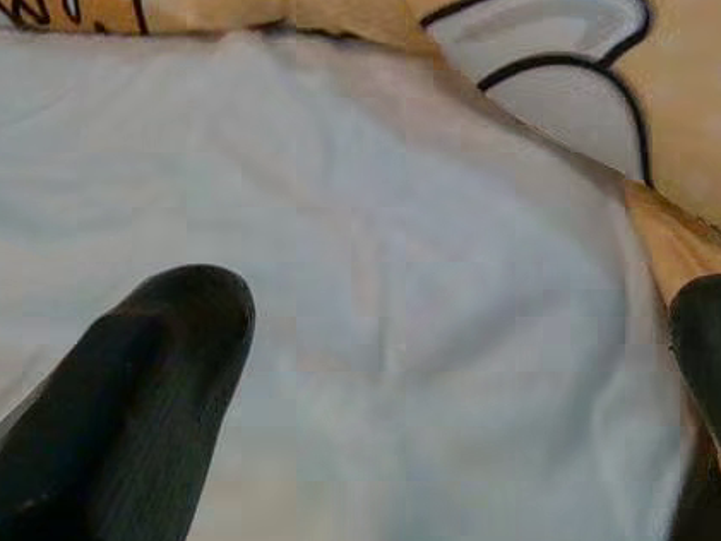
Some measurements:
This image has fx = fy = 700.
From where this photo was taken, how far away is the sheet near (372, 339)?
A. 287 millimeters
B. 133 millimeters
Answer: A
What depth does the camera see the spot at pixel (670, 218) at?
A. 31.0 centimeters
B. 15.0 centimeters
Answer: A
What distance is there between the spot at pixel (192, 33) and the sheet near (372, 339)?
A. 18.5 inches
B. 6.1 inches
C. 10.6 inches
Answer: C
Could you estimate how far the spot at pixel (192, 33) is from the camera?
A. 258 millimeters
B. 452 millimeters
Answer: B
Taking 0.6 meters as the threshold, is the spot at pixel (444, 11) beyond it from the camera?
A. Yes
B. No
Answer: B
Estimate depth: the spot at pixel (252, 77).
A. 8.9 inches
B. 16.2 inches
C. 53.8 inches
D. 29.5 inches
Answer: B
